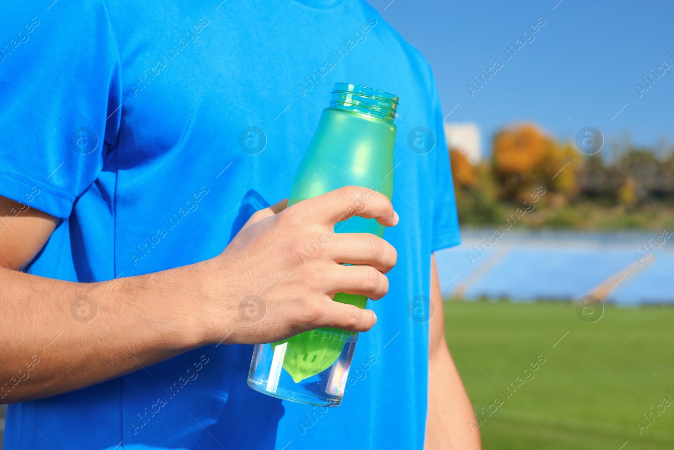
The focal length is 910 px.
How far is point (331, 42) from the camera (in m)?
0.747
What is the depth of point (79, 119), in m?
0.604
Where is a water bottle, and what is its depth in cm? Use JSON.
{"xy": [318, 175], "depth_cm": 60.7}
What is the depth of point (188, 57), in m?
0.654
